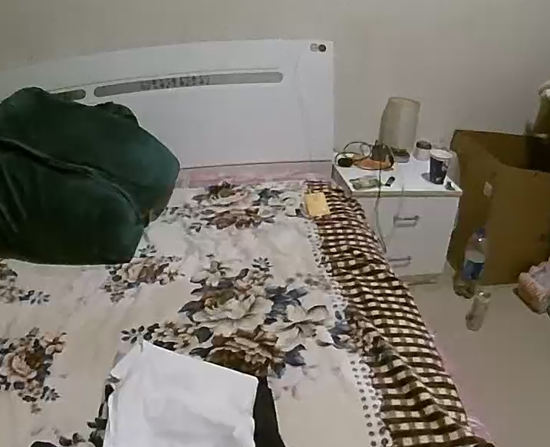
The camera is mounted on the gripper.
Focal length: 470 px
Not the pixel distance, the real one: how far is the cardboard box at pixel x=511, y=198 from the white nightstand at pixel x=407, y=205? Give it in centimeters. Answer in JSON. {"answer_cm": 43.6}
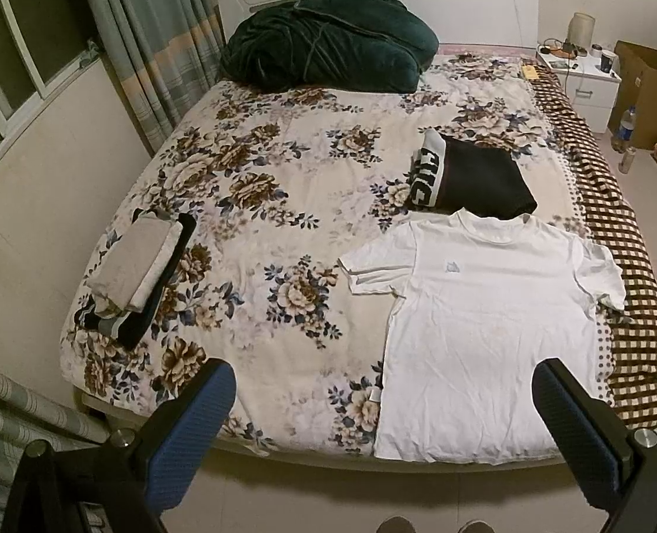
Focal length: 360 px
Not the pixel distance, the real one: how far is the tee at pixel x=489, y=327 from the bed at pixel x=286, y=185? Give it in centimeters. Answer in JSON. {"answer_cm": 70.0}
